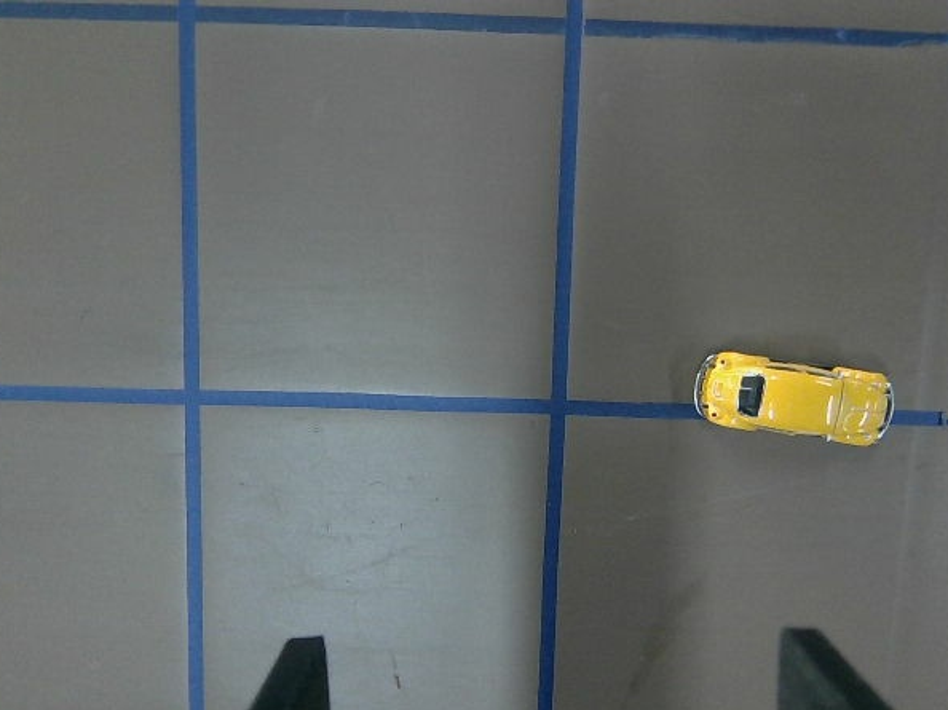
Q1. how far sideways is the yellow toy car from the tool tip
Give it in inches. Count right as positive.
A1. 5.6

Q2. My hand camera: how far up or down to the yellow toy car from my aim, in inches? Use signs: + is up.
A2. 0.8

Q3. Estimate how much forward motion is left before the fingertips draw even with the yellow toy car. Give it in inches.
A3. 11.8

